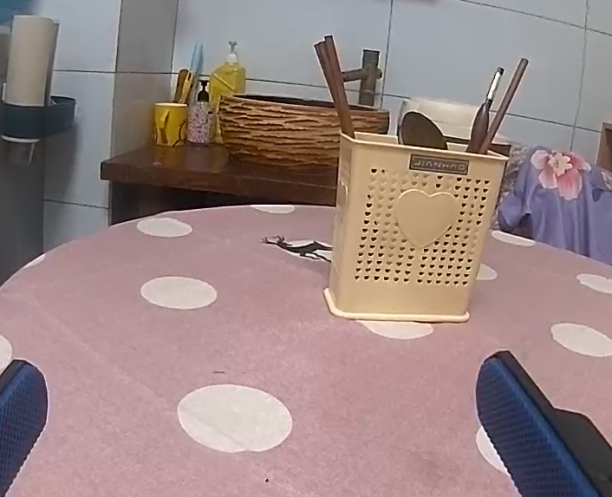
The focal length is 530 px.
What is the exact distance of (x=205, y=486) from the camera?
25.0 centimetres

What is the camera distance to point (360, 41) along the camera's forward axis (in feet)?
4.468

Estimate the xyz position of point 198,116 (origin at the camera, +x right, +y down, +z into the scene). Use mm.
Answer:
(-268, -331, 1293)

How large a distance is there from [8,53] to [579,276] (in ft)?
3.270

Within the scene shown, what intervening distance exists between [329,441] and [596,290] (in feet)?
1.518

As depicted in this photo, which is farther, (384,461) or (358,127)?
(358,127)

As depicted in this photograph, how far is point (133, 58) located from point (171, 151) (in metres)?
0.238

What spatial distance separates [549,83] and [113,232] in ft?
4.232

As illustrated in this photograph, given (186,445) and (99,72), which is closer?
(186,445)

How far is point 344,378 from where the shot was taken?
0.370 m

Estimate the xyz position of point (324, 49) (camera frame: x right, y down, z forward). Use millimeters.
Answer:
(18, -171, 440)

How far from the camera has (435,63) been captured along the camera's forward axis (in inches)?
54.04

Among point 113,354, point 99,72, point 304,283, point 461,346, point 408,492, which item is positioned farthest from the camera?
point 99,72

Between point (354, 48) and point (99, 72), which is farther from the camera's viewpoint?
point (354, 48)

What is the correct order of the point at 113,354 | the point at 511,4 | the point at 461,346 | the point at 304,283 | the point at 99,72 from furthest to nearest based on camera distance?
the point at 511,4 > the point at 99,72 > the point at 304,283 > the point at 461,346 > the point at 113,354

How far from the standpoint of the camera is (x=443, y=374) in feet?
1.266

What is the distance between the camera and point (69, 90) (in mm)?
1035

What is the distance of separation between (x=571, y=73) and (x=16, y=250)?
1.526 metres

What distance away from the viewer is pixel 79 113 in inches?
41.33

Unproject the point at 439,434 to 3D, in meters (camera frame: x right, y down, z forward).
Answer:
(0.084, 0.117, 0.314)

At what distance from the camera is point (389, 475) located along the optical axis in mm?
274

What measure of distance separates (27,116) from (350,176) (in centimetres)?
70.0

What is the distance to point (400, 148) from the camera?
16.36 inches
